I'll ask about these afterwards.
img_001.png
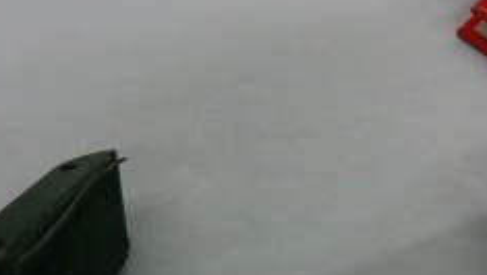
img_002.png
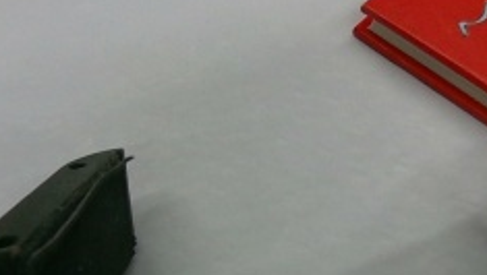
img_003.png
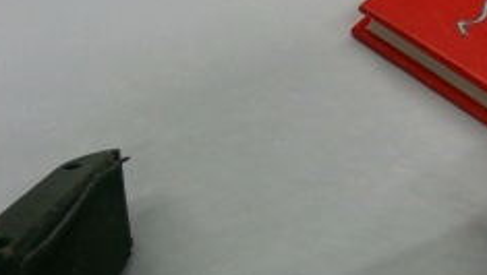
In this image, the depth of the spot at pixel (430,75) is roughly 11.4 centimeters.
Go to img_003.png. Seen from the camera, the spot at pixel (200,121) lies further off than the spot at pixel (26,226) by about 5.3 centimeters.
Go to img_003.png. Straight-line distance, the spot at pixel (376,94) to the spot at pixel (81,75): 7.9 centimeters.
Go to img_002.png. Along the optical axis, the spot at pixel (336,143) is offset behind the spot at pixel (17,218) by 4.5 centimeters.
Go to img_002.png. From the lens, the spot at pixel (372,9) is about 11.6 centimeters away.
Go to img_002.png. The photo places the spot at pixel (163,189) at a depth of 10.9 centimeters.
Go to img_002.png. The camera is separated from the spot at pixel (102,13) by 13.7 centimeters.
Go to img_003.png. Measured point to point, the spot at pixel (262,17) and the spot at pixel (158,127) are 4.5 centimeters apart.
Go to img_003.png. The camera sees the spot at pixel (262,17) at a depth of 13.2 centimeters.
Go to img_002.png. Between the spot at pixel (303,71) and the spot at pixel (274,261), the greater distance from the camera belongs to the spot at pixel (303,71).
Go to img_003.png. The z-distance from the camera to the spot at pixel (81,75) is 12.6 centimeters.
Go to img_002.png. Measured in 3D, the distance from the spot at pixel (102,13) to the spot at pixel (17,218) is 8.6 centimeters.
